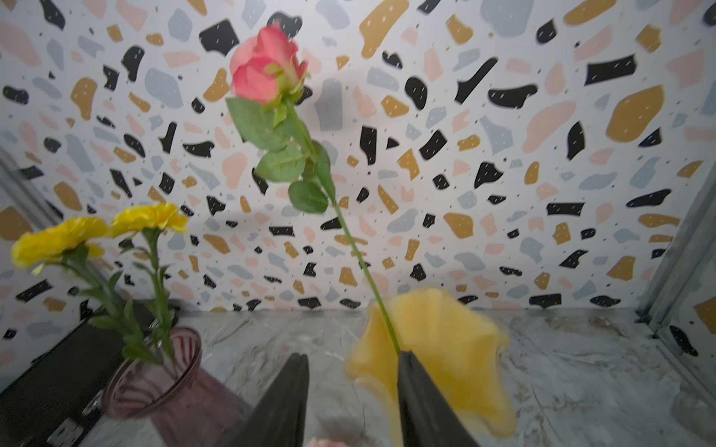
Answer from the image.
Q: checking depth order, the point at (206, 147) or the point at (427, 421) nearer the camera?
Options: the point at (427, 421) | the point at (206, 147)
A: the point at (427, 421)
Q: From where the camera stands, is the point at (110, 82) or the point at (264, 293) closer?
Options: the point at (264, 293) | the point at (110, 82)
A: the point at (110, 82)
Q: Checking: how far is the point at (135, 165) from my camera right now?
Options: 0.28 meters | 0.48 meters | 0.16 meters
A: 0.48 meters
Q: please estimate depth for the point at (110, 386)
Options: 0.17 meters | 0.11 meters | 0.27 meters | 0.07 meters
A: 0.27 meters
